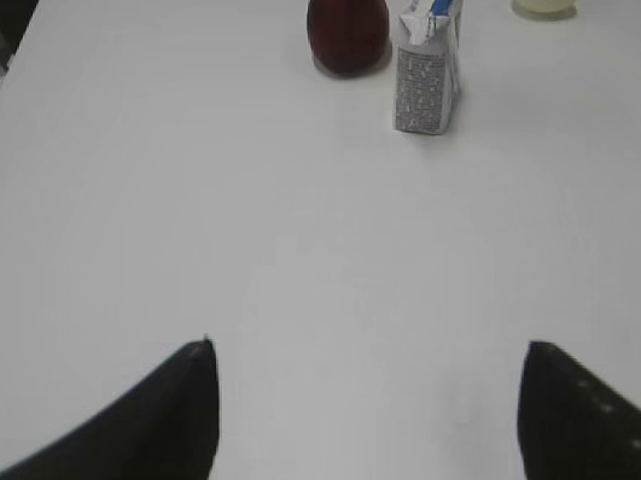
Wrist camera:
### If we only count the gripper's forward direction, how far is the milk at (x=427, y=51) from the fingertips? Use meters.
0.309

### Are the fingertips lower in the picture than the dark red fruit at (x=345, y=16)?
yes

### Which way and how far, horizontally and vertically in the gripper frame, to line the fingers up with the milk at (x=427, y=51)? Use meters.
right 0.043, up 0.046

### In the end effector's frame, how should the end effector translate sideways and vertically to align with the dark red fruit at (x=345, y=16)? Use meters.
left 0.014, up 0.066

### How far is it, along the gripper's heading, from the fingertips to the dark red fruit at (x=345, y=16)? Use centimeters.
39.5

